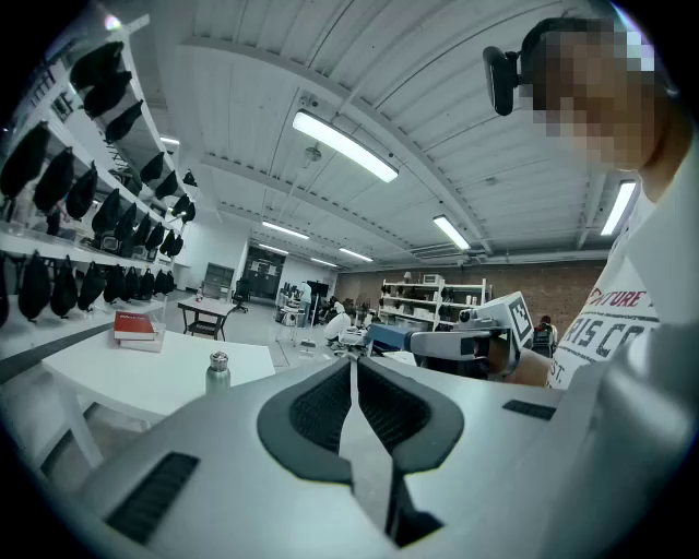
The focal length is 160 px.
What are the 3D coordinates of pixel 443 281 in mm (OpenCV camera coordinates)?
(2230, 102, 3662)

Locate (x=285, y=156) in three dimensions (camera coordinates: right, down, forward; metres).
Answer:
(-0.947, -1.742, 1.983)

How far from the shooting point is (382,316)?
192.94 inches

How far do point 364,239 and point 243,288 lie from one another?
13.671ft

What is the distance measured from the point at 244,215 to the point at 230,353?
4535 millimetres

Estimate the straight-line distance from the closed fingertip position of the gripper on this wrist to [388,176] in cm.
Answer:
197.1

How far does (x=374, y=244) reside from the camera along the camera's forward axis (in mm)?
4783

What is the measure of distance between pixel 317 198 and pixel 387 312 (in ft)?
11.927

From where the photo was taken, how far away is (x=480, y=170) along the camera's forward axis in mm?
1515

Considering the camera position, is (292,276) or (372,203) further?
(292,276)

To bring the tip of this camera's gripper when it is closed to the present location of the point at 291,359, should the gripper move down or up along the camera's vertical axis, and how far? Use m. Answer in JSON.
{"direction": "down", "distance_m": 1.305}

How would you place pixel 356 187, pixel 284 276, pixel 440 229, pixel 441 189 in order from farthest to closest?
pixel 284 276 → pixel 440 229 → pixel 356 187 → pixel 441 189

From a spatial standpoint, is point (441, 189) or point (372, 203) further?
point (372, 203)

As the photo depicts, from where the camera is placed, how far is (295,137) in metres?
1.626

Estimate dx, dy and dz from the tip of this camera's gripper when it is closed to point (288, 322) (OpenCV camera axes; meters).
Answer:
(-1.861, 1.312, 4.535)

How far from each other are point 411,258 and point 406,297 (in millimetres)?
1214

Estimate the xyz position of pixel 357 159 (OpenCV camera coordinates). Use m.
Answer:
(0.067, -1.202, 1.485)

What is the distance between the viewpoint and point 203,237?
13.455 ft

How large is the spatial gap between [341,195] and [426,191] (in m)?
1.462

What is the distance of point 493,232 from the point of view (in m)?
2.599

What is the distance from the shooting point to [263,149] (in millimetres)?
1834

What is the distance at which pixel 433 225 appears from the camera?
3060 mm

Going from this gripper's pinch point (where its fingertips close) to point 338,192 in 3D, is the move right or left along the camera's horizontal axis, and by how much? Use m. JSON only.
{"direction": "left", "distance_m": 0.240}

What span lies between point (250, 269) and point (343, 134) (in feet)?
16.481

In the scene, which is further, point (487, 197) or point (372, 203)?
point (372, 203)

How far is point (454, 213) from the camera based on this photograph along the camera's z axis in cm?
249.6

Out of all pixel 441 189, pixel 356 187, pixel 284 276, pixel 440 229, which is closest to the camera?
pixel 441 189
